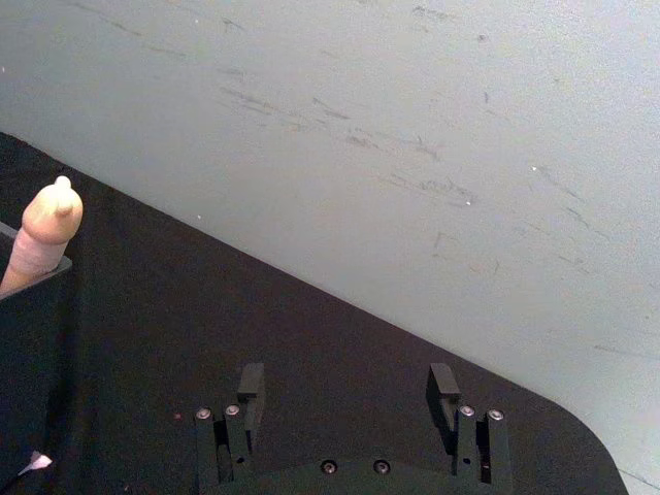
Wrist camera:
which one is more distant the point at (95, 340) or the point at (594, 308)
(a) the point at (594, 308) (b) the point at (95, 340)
a
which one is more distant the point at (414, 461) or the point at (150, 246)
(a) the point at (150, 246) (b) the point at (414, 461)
a
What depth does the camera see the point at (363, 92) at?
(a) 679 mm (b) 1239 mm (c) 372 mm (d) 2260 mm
c
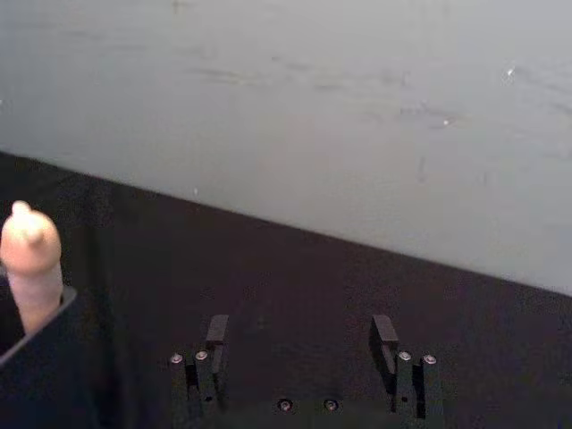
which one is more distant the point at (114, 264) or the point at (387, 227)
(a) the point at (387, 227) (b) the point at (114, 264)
a
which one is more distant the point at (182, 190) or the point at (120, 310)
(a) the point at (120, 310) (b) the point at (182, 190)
b
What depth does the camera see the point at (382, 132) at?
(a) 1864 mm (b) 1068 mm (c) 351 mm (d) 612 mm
c
